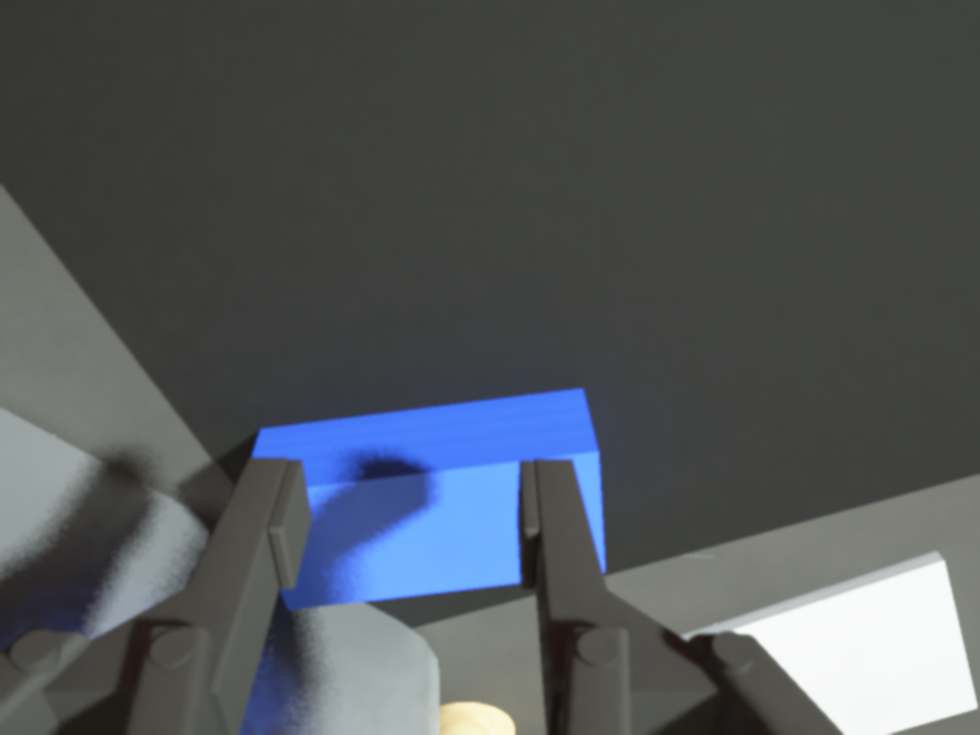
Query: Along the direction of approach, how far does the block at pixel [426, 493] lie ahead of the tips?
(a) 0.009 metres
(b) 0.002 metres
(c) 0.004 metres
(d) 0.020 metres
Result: (d) 0.020 metres
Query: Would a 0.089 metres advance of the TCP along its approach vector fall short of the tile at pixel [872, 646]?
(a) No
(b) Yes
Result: (a) No
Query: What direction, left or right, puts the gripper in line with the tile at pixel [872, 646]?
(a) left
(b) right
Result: (b) right
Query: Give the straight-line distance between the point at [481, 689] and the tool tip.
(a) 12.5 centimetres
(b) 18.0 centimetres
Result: (a) 12.5 centimetres
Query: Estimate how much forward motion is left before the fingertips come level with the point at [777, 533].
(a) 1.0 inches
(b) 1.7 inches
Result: (b) 1.7 inches
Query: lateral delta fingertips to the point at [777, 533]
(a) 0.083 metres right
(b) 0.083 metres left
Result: (a) 0.083 metres right
